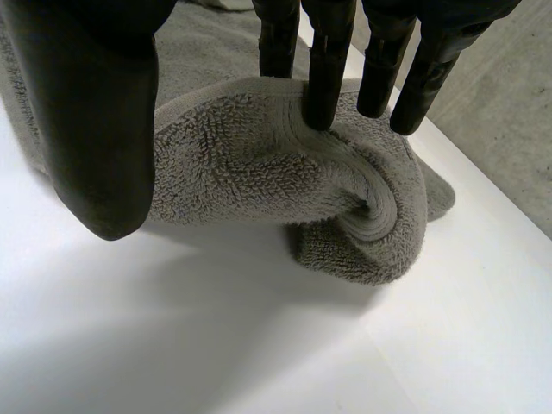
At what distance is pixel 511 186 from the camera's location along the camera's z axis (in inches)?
23.49

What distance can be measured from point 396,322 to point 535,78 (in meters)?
0.506

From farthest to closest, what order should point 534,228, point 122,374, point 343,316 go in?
point 534,228 → point 343,316 → point 122,374

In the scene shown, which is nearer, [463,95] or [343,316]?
[343,316]

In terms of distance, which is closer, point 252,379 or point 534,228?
point 252,379

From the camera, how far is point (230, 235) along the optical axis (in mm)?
309

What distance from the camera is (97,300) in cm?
23.8

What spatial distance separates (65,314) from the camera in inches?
8.90

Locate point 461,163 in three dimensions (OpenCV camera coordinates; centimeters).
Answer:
(34.0, -7.3, 60.8)

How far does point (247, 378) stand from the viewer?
9.78 inches

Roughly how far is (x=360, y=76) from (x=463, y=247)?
0.385m

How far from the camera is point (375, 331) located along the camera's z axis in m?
0.319

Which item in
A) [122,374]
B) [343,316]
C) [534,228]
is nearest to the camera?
[122,374]

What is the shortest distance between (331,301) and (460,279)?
197mm

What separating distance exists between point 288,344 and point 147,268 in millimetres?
128

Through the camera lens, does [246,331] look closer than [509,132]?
Yes

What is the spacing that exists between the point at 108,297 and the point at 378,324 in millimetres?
239

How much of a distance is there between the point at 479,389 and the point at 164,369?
0.983 ft

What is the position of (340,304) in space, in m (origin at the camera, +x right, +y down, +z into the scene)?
(0.063, 0.094, 0.317)

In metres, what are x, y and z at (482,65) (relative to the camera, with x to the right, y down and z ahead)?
(0.383, -0.254, 0.614)

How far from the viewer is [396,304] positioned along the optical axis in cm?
34.9

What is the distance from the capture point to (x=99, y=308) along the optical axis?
0.236m

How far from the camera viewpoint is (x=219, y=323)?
0.262m
